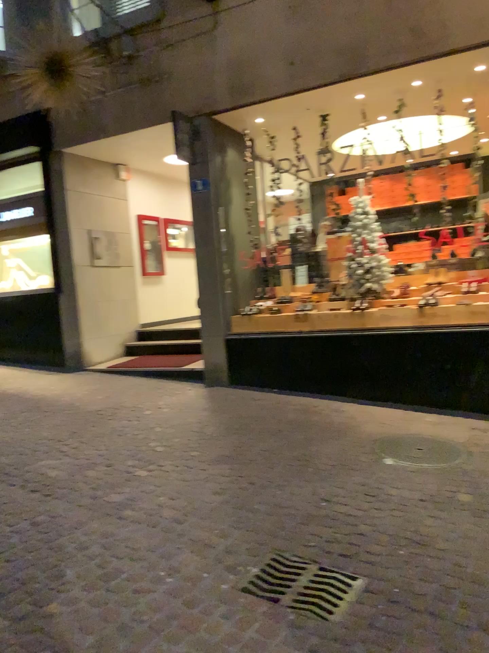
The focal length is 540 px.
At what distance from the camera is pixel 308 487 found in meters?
3.49

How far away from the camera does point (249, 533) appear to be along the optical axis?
292 cm

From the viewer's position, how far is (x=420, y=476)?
11.9ft

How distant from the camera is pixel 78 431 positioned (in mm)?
4625

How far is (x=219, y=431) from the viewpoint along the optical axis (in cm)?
466

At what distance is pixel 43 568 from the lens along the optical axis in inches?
101

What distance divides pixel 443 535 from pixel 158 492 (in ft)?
5.57

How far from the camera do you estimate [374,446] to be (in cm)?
423

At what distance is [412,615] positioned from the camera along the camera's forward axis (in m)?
2.25

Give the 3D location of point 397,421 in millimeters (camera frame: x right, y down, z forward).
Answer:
(1410, 928, 4945)

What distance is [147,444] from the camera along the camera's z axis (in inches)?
170

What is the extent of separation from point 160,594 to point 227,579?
318 millimetres

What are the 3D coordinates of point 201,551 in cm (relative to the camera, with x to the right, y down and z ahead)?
(-21, 117, 274)

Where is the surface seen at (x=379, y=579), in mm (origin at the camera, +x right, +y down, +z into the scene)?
(629, 1198, 2494)

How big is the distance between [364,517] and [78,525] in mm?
1598
